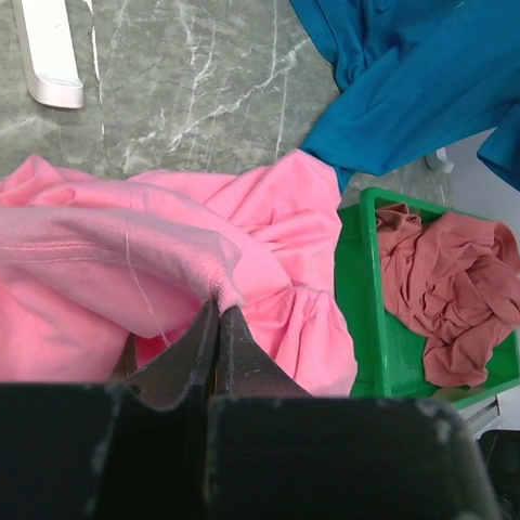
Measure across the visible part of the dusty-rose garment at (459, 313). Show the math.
True size ≈ 23.3 cm
Opposite edges: (450, 212), (466, 384)
Size in the image = √((466 - 450)² + (384 - 212)²) = 173 px
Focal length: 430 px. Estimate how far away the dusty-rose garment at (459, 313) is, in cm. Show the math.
Depth = focal length · true size / size in the image = 430 · 23.3 / 173 = 57.9 cm
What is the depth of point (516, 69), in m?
0.402
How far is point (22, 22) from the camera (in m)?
0.275
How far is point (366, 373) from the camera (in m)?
0.424
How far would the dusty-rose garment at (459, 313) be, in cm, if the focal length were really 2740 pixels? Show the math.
Depth = focal length · true size / size in the image = 2740 · 23.3 / 173 = 369.0 cm
